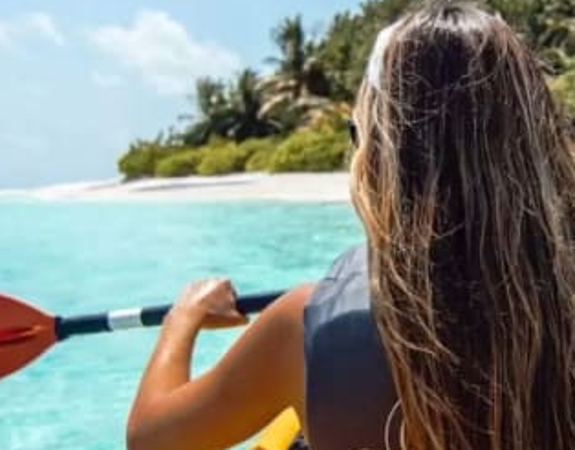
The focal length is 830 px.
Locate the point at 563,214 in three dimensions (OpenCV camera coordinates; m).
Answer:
(0.34, -0.01, 1.03)

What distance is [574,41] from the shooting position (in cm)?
2227

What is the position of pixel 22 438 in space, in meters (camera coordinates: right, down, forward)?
(-1.25, 1.01, 3.89)

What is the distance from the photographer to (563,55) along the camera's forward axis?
20955mm

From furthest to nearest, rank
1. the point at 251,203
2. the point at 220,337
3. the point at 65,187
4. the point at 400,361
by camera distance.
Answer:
the point at 65,187
the point at 251,203
the point at 220,337
the point at 400,361

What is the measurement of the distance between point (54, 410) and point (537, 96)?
3.78 metres

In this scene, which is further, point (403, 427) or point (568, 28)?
point (568, 28)

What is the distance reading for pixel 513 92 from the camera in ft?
3.42

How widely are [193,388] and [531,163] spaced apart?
23.4 inches

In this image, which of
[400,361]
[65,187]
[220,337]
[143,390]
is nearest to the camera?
[400,361]

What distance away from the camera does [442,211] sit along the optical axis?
3.35 ft

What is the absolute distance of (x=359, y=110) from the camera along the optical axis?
111 centimetres

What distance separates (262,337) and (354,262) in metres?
0.17

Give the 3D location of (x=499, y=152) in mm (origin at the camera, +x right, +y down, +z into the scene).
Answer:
(261, -89, 1028)

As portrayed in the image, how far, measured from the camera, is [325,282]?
3.69 feet

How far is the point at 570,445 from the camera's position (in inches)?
39.7

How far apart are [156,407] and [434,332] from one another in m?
0.53

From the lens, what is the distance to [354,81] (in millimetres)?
26356

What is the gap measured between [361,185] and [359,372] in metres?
0.24

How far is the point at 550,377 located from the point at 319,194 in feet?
54.1

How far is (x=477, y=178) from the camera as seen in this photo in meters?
1.01

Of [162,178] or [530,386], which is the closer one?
[530,386]

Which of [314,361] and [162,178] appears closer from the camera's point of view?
[314,361]
